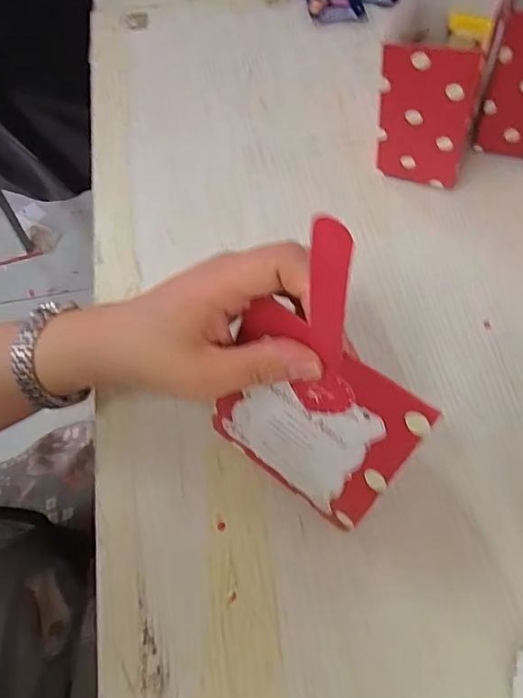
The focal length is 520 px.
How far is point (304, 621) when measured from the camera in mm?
293

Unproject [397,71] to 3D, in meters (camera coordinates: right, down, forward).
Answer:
(0.086, -0.175, 0.298)

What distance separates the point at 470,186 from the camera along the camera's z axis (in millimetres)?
388

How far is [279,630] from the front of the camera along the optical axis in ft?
0.961

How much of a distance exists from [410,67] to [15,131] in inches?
27.13

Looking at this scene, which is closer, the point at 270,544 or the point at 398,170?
the point at 270,544

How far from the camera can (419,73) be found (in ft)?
0.962

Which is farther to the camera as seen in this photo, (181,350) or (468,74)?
(468,74)

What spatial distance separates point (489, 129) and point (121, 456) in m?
0.354

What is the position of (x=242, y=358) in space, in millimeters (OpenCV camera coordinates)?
(-7, 2, 233)

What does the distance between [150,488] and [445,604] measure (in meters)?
0.169

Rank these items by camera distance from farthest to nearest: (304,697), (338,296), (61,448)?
1. (61,448)
2. (304,697)
3. (338,296)

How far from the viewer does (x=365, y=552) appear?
0.299 metres

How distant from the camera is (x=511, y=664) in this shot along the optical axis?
27.9cm

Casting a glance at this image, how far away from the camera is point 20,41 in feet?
2.118

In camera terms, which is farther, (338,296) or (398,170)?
(398,170)

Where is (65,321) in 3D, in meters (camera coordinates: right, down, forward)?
(-0.103, -0.018, 0.289)

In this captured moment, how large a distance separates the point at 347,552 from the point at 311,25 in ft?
1.472

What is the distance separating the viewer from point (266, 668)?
288 millimetres

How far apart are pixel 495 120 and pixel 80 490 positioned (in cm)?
46.4

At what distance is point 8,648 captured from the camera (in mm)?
375

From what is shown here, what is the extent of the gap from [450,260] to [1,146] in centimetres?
75.1

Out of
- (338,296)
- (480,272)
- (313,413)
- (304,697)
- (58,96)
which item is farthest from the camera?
(58,96)
